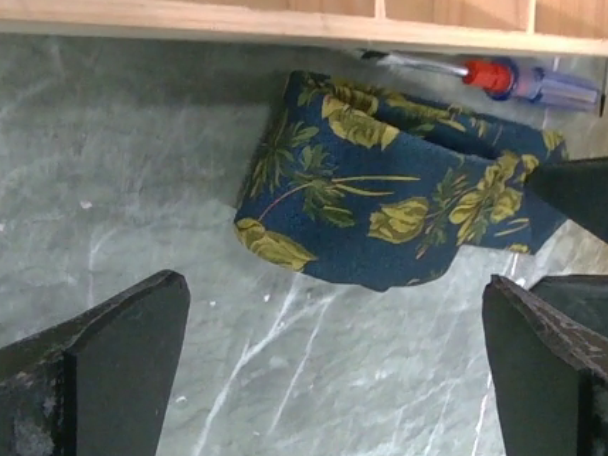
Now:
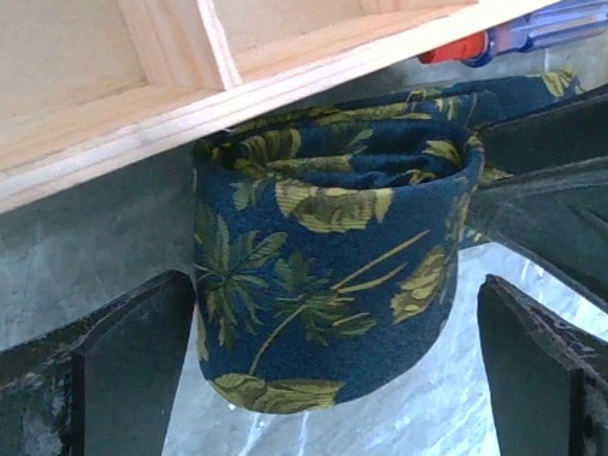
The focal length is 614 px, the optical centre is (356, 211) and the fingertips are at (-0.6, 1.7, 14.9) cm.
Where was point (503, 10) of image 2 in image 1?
[540, 43]
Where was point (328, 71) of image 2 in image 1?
[428, 33]
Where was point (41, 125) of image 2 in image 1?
[223, 8]
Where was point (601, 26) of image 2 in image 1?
[590, 105]
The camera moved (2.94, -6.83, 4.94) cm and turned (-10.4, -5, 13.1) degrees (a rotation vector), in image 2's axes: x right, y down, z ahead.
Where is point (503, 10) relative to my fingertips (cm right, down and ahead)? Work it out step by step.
In image 1: (540, 43)
Lens distortion: small
Corrected for the turn = (540, 43) rotated by (10.4, 5, -13.1) degrees = (555, -140)
Shift in y = -140 - 10 = -150 px
Pixels from centre = -140 - 211 = -351 px
Depth = (focal length * move down - pixels from centre * move ahead) / shift = (614 * (-6.83) - (-351) * 4.94) / (-150) = (-4193.62 - (-1733.94)) / (-150) = -2459.68 / (-150) = 16.4 cm
Right of the camera = (x - centre x) * depth / focal length = (503 - 356) * 16.4 / 614 = 3.9 cm
Down from the camera = (y - centre y) * depth / focal length = (10 - 211) * 16.4 / 614 = -5.4 cm
Offset = (right, down, depth) - fingertips = (3.9, -5.4, 16.4) - (-0.6, 1.7, 14.9) = (4.5, -7.1, 1.5) cm
Between the fingers? no
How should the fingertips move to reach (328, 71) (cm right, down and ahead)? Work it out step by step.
In image 1: (428, 33)
Lens distortion: small
Corrected for the turn = (428, 33) rotated by (10.4, 5, -13.1) degrees = (431, -118)
Shift in y = -118 - 71 = -189 px
Pixels from centre = -118 - 211 = -329 px
Depth = (focal length * move down - pixels from centre * move ahead) / shift = (614 * (-6.83) - (-329) * 4.94) / (-189) = (-4193.62 - (-1625.26)) / (-189) = -2568.36 / (-189) = 13.6 cm
Right of the camera = (x - centre x) * depth / focal length = (328 - 356) * 13.6 / 614 = -0.6 cm
Down from the camera = (y - centre y) * depth / focal length = (71 - 211) * 13.6 / 614 = -3.1 cm
Offset = (right, down, depth) - fingertips = (-0.6, -3.1, 13.6) - (-0.6, 1.7, 14.9) = (0.0, -4.8, -1.3) cm
Between the fingers? no
